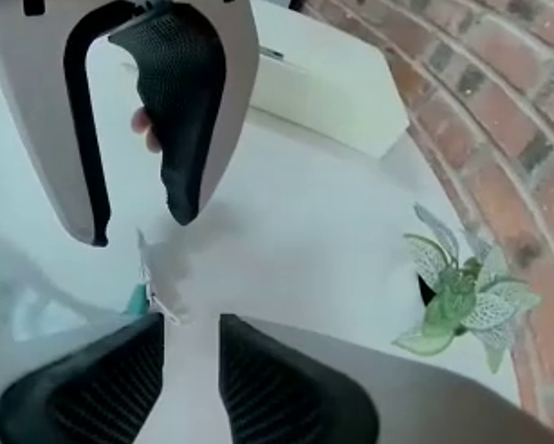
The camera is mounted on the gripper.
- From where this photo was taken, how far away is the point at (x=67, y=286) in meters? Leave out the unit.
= 0.116
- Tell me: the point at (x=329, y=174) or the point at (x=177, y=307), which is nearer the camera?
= point at (x=177, y=307)
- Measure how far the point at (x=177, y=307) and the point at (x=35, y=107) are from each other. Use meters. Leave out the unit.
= 0.120
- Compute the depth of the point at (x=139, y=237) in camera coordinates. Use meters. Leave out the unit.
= 0.151
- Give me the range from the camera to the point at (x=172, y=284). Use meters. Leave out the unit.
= 0.146
